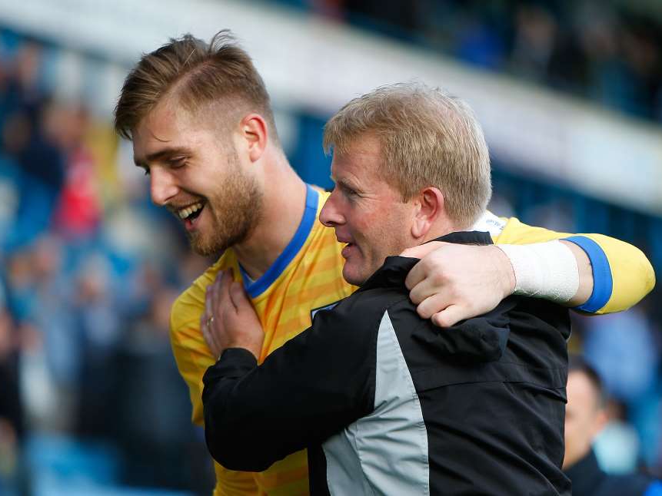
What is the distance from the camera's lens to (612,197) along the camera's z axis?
1045 inches

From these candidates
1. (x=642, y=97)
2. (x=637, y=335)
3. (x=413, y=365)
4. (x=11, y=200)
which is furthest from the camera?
(x=642, y=97)

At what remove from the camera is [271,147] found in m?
6.69

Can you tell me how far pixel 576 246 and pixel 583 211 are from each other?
20958 mm

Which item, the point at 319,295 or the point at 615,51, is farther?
the point at 615,51

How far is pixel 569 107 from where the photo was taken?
25903 mm

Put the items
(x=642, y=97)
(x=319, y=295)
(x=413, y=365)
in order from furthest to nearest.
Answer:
(x=642, y=97)
(x=319, y=295)
(x=413, y=365)

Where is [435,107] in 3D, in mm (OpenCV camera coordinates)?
(255, -344, 4886)

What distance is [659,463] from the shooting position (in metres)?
23.0

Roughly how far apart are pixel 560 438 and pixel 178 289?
1339 cm

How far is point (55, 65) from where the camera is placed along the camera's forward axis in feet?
62.7

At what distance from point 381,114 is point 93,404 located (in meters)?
12.1

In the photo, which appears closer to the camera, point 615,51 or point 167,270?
point 167,270

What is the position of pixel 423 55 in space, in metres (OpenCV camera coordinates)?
(1.09, -2.27, 23.61)

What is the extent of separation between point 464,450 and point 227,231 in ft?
7.13

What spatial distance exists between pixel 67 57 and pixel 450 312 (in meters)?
15.3

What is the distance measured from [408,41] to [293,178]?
17.0m

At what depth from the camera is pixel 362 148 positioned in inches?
192

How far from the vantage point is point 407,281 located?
14.9 feet

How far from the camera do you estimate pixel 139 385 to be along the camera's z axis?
53.9ft

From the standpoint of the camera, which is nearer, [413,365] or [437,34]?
[413,365]

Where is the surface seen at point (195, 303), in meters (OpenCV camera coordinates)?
(-0.46, 0.19, 6.79)

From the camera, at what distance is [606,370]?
2336 centimetres
